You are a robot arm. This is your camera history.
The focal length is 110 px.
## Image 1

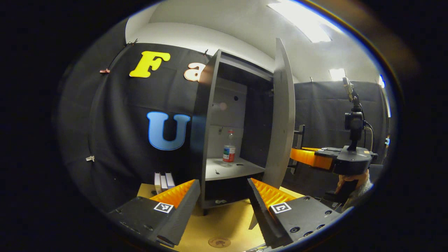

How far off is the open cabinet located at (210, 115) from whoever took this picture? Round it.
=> Roughly 0.37 m from the viewpoint.
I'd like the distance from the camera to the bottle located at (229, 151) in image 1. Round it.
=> It's about 0.59 m away.
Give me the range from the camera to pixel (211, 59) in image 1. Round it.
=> I'd estimate 0.45 m.
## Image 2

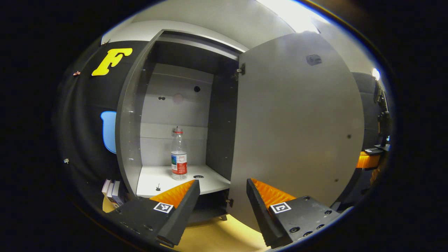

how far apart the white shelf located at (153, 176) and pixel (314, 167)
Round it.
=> Around 0.55 m.
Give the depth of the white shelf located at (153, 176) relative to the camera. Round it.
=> About 0.37 m.
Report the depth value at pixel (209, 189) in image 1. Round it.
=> Maybe 0.61 m.
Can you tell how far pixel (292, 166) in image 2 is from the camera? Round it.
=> 0.20 m.
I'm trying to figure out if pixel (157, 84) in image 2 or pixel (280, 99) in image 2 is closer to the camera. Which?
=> Pixel (280, 99) in image 2 is nearer the lens.
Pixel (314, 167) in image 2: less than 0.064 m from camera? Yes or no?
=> no
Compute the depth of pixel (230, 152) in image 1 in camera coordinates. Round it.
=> Depth: 0.59 m.
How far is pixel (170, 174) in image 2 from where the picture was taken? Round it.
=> About 0.43 m from the camera.
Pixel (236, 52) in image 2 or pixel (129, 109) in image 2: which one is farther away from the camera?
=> Pixel (236, 52) in image 2 sits farther back.
